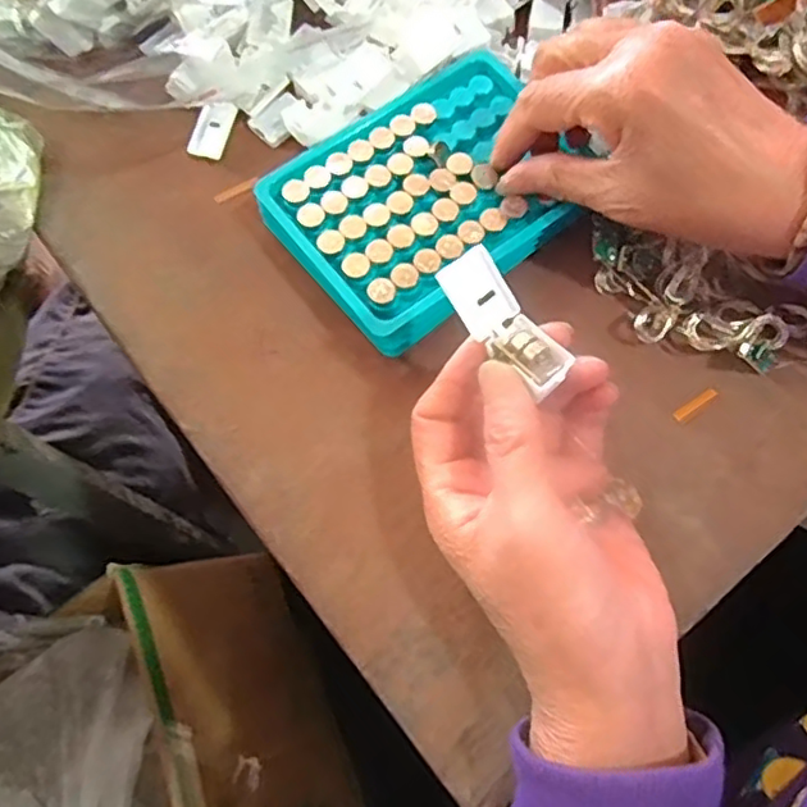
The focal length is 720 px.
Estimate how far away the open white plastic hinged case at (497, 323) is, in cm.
24.3
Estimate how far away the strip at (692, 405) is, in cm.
30.3
